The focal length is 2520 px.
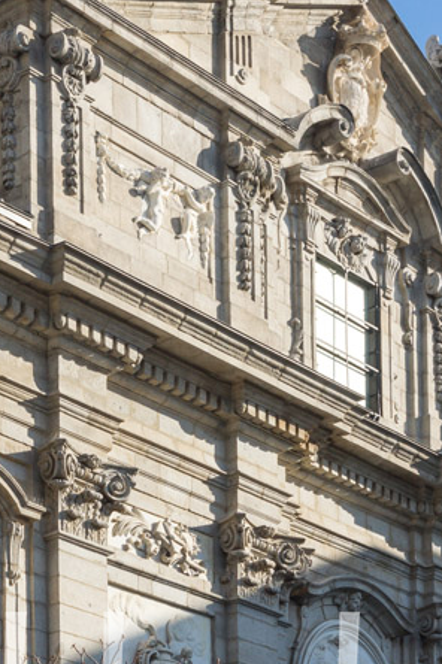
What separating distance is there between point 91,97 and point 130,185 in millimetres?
1224

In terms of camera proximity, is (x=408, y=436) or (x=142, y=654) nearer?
(x=142, y=654)

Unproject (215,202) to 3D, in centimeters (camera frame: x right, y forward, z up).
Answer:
(-7, 3269, 169)

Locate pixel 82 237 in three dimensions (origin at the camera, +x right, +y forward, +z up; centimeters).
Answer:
(-164, 2988, 112)

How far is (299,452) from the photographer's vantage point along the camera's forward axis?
3279 centimetres

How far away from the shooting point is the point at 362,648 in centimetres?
3382

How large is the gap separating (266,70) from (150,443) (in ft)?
21.3

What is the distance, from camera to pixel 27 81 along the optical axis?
29.8 metres

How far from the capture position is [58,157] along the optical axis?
98.0ft

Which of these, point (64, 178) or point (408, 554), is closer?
point (64, 178)

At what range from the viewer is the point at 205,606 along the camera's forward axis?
30694 mm

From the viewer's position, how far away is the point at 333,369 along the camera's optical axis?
3463 cm

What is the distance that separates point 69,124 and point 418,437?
847 centimetres

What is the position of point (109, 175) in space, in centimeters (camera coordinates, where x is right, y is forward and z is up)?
(-136, 3084, 192)

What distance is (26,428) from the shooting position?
2871 centimetres

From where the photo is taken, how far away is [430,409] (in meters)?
36.4

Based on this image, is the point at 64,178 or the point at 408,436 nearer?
the point at 64,178

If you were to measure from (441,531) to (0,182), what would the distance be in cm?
944

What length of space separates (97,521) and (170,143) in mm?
5645

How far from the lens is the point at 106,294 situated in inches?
1151

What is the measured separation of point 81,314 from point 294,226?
586 centimetres
